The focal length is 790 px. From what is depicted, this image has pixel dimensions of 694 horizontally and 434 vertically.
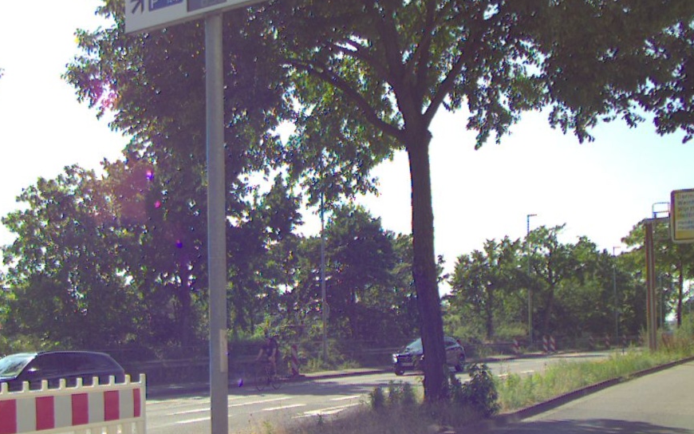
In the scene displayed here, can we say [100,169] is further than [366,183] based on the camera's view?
Yes

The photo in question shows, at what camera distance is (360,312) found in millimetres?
46928

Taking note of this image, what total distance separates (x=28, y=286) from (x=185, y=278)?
6749 millimetres

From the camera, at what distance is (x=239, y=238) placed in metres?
30.4

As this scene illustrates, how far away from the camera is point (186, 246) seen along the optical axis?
32332 millimetres

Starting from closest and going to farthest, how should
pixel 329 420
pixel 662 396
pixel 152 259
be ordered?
1. pixel 329 420
2. pixel 662 396
3. pixel 152 259

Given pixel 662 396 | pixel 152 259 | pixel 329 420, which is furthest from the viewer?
pixel 152 259

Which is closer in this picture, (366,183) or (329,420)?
(329,420)

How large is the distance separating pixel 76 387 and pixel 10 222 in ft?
82.4

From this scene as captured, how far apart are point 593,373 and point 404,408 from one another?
457 inches

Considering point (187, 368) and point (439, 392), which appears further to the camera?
point (187, 368)

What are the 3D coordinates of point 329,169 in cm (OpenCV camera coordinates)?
(-46, -99, 1776)

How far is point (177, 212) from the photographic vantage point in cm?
2968

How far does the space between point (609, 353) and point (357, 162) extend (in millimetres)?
14607

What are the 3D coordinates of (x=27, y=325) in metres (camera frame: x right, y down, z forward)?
(-10.87, 3.47, 25.32)

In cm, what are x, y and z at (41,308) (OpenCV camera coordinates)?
(-1137, 319, 2786)

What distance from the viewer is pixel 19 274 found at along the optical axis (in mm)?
27634

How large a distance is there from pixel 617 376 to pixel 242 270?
612 inches

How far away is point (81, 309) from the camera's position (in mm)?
27158

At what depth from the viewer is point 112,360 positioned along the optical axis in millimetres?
6397

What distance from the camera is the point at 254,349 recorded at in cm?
3217

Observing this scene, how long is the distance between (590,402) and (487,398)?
3.48 meters

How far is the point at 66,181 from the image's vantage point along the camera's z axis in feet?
95.0
